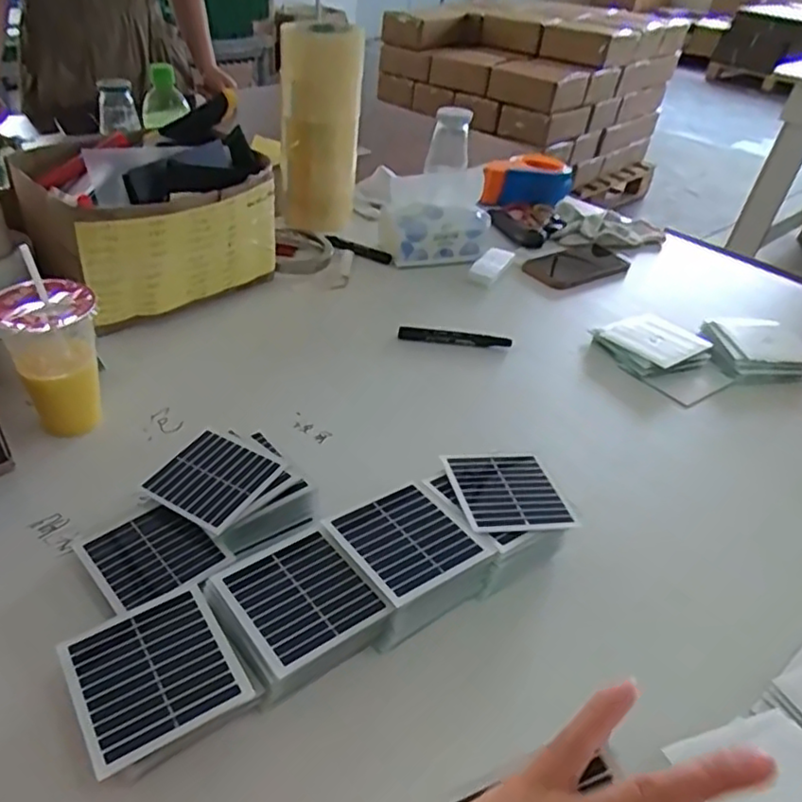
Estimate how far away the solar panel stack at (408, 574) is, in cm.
46.3
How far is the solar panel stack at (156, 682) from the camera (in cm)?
38.5
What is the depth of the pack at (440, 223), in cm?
89.2
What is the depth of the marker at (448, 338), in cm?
74.8
